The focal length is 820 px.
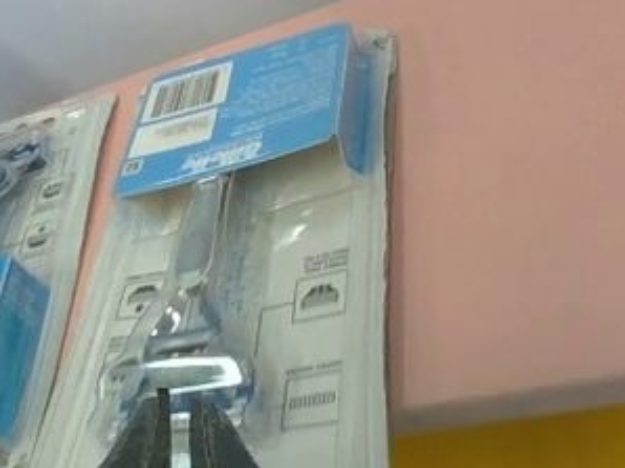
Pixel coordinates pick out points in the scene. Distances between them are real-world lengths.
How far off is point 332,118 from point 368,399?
93 millimetres

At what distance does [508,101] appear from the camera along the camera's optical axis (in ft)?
0.867

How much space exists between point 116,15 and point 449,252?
0.220 meters

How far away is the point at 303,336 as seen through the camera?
0.726 feet

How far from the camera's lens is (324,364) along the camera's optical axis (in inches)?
8.37

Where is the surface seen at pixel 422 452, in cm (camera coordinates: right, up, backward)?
(4.5, -9.0, -34.2)

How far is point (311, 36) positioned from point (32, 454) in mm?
169

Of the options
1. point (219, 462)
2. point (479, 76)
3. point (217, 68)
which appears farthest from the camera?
point (217, 68)

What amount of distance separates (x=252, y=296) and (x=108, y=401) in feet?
0.167

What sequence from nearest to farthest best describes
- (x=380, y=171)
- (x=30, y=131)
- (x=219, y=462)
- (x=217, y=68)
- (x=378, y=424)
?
(x=219, y=462) → (x=378, y=424) → (x=380, y=171) → (x=217, y=68) → (x=30, y=131)

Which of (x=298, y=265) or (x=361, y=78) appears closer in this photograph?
(x=298, y=265)

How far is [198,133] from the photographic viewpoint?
0.279m

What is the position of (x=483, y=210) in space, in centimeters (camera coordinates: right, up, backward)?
(4.6, 0.6, -23.7)

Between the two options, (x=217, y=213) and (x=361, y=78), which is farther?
(x=361, y=78)

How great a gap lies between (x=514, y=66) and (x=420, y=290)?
0.091 metres

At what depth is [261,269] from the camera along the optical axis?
24.3 centimetres

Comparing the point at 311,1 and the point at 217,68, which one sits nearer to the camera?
the point at 217,68

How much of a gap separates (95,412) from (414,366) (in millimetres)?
90

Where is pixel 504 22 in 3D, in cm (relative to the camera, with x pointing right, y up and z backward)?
(6.3, 7.0, -29.2)

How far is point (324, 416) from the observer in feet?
0.660

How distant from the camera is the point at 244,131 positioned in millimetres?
270

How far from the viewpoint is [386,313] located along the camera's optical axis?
221 millimetres

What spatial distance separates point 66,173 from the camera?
0.328m
